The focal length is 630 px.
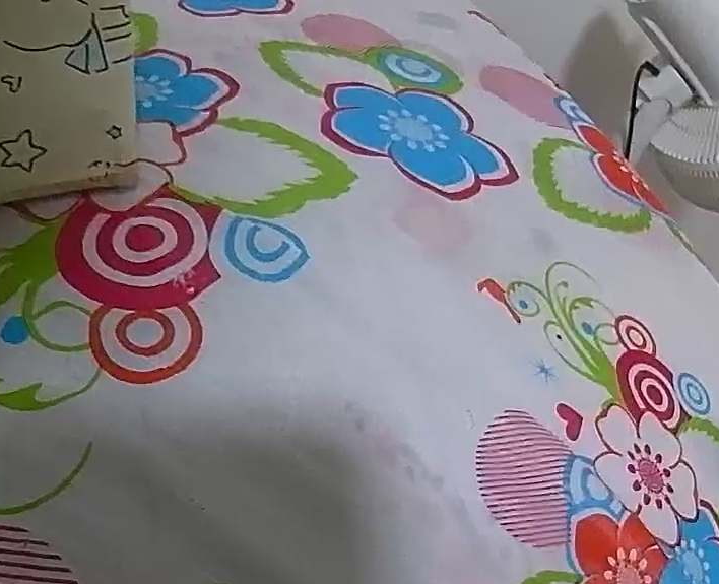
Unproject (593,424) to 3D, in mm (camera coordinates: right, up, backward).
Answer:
(69, -34, -170)

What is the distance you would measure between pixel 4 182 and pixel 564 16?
0.704m

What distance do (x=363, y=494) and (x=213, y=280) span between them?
0.073 meters

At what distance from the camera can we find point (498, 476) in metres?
0.150

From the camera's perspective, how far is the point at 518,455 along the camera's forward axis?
15.6 centimetres

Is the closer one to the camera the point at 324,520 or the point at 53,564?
the point at 53,564

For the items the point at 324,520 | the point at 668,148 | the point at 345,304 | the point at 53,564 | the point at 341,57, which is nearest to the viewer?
the point at 53,564

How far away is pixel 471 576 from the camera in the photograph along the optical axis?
0.427ft

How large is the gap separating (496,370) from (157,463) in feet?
0.315

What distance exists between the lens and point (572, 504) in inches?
5.91

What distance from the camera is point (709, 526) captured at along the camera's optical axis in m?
0.158

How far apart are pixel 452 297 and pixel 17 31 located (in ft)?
0.467

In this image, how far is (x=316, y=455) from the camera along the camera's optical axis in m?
0.142

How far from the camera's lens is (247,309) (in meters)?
0.167

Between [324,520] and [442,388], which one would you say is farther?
[442,388]

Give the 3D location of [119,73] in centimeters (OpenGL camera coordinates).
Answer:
(-6.2, 6.4, -16.1)

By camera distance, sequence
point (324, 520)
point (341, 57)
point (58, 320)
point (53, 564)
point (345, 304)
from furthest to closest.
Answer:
1. point (341, 57)
2. point (345, 304)
3. point (58, 320)
4. point (324, 520)
5. point (53, 564)

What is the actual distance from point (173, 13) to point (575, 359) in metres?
0.261

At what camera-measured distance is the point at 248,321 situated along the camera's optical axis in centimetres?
16.4

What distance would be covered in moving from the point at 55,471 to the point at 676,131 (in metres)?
0.680

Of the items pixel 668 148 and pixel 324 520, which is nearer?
pixel 324 520

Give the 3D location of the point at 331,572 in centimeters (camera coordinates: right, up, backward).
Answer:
(-0.4, -5.9, -12.3)

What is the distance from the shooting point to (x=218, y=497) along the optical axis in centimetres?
12.9
